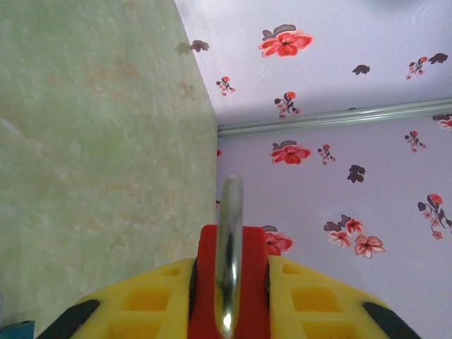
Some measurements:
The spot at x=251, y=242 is one hundred fifty-six millimetres above the table.
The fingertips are one hundred forty-seven millimetres off the table.
